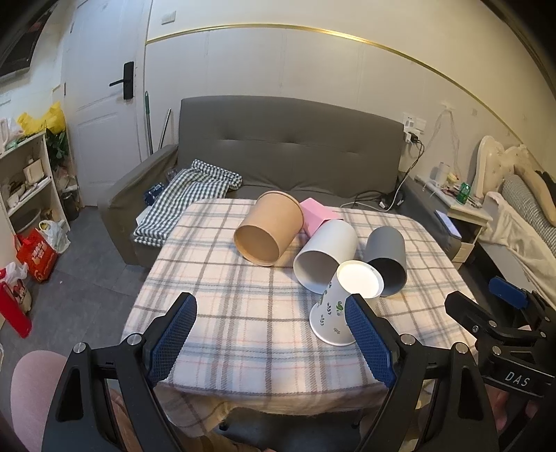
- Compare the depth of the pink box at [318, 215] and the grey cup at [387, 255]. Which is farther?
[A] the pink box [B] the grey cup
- A
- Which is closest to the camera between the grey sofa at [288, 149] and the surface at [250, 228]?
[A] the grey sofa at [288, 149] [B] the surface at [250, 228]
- B
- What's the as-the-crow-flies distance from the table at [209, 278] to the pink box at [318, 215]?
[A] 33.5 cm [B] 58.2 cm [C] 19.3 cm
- C
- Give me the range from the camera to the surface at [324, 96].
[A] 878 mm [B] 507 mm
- A
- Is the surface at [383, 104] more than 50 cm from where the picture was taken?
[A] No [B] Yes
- B
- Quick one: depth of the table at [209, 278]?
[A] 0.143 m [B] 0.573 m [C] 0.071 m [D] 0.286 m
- D
